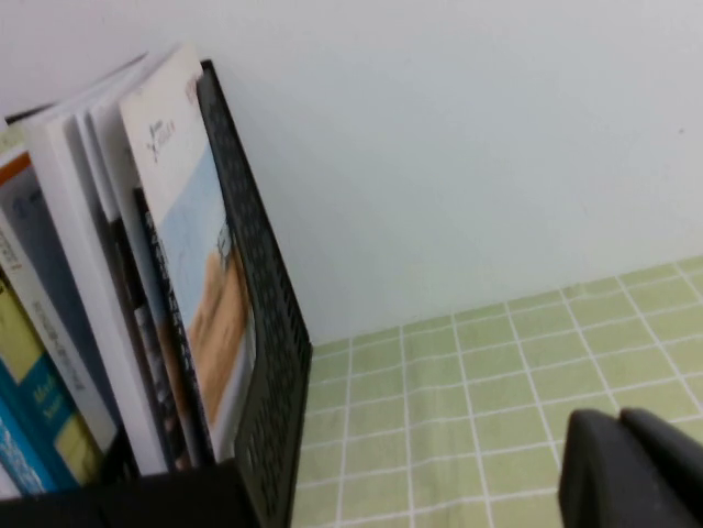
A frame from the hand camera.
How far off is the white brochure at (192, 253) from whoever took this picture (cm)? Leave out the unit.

36.2

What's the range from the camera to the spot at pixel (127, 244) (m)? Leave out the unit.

0.338

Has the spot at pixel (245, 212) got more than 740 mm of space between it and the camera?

No.

